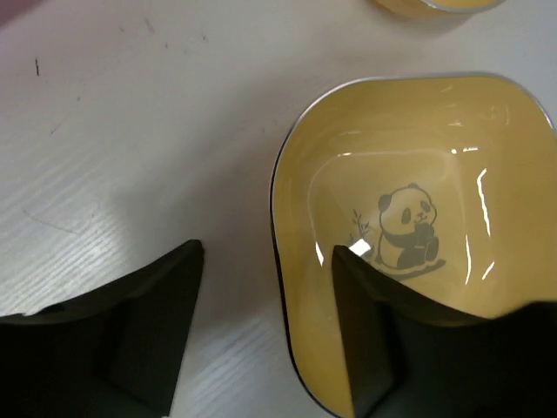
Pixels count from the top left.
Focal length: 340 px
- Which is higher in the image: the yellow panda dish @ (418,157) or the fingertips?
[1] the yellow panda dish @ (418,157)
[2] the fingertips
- [1]
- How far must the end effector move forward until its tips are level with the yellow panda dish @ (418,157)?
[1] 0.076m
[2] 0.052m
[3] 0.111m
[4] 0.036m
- [2]
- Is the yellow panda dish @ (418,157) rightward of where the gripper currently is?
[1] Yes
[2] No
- [1]
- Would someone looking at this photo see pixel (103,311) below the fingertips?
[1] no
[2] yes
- [2]
